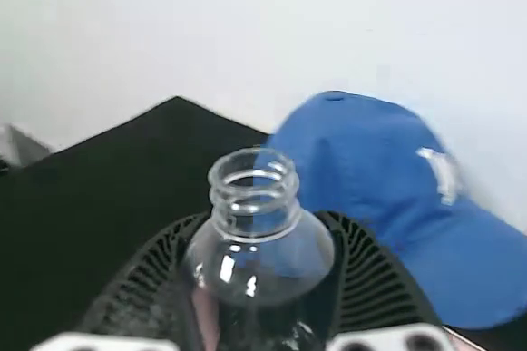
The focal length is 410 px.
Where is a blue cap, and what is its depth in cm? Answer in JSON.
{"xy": [399, 206], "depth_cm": 31.4}
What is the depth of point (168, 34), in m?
0.576
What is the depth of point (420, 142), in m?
0.317
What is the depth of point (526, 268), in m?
0.313
